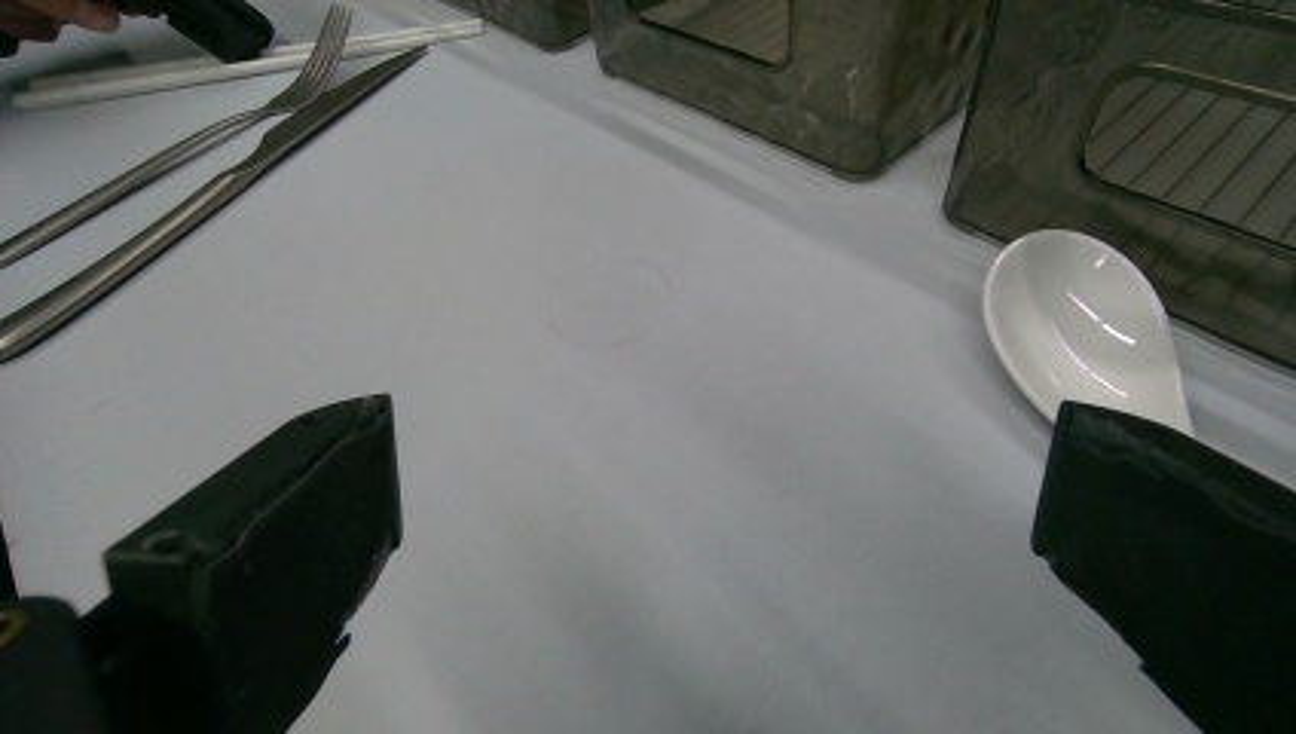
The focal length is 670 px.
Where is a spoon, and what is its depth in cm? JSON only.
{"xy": [1077, 325], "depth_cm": 16.6}
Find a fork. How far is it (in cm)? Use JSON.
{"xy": [307, 84], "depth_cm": 32.9}
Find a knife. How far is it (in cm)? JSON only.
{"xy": [41, 316], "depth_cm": 23.2}
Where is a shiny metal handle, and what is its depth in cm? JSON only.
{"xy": [38, 237], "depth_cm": 26.9}
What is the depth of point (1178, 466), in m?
0.064
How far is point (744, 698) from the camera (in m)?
0.132
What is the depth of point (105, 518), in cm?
18.1
